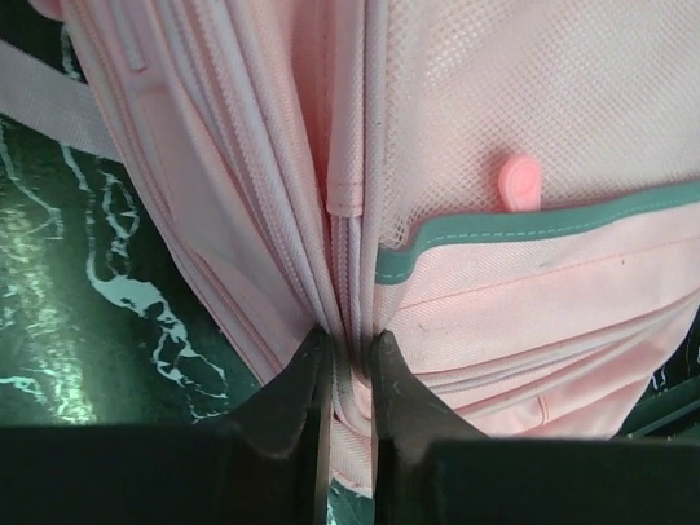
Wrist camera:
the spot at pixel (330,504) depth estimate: 11.1 in.
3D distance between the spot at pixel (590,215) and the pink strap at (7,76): 8.5 in.
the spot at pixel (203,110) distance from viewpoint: 5.0 in.
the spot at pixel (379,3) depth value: 4.5 in.
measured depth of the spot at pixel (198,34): 4.6 in.
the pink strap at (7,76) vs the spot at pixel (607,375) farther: The spot at pixel (607,375).
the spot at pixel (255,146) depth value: 4.8 in.
